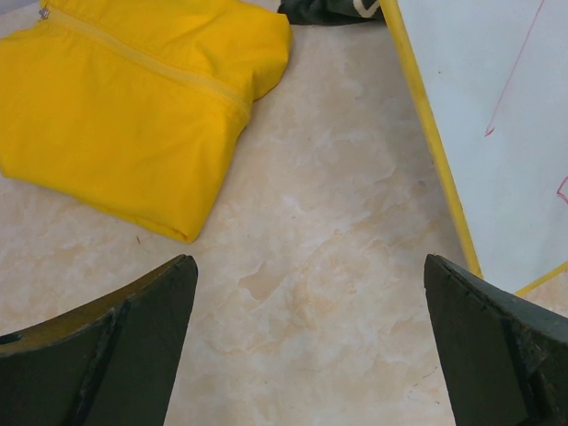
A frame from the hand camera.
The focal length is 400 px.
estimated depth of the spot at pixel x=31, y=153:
0.403 meters.
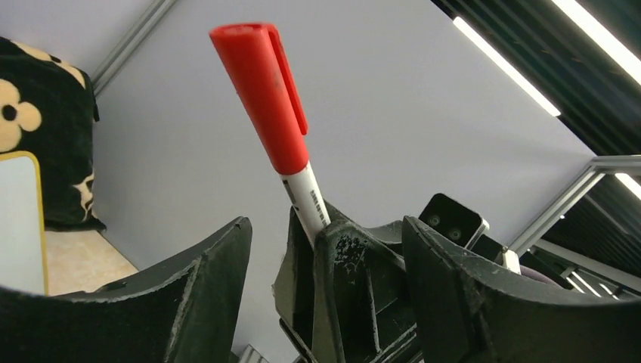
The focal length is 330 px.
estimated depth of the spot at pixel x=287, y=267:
0.139 meters.
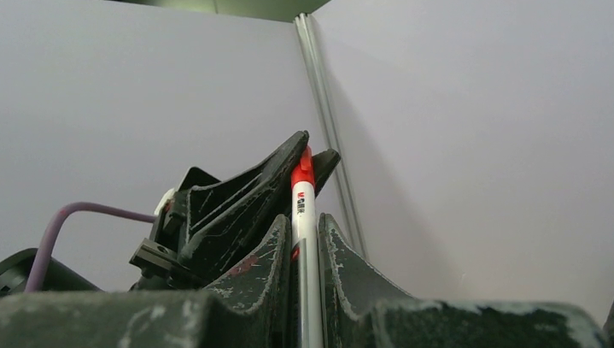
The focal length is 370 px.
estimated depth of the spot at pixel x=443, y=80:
0.726 meters.
